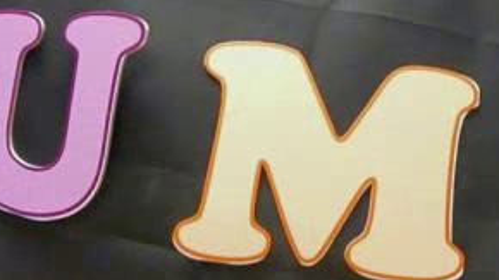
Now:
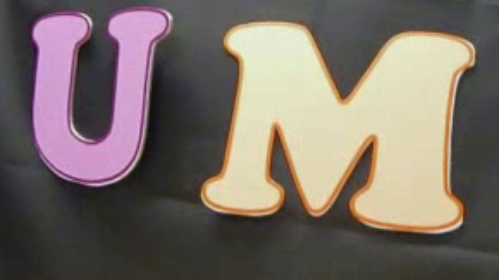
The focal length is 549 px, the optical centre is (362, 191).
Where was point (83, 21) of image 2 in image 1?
[33, 22]
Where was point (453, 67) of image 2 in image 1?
[457, 108]
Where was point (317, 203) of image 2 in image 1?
[308, 252]
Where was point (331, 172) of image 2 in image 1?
[325, 218]
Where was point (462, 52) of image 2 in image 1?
[465, 91]
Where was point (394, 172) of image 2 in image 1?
[393, 220]
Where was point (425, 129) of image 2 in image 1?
[427, 174]
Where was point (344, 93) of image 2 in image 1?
[341, 130]
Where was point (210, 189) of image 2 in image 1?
[183, 232]
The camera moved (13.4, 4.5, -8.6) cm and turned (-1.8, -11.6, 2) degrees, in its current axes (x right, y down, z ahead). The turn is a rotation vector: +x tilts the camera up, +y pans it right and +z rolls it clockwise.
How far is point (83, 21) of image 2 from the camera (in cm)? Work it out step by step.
Same point in image 1: (33, 22)
Lens distortion: too large to triangulate
Depth ≈ 82.4 cm
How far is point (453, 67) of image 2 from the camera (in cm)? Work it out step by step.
Same point in image 1: (457, 108)
Lens distortion: too large to triangulate
Depth ≈ 76.7 cm
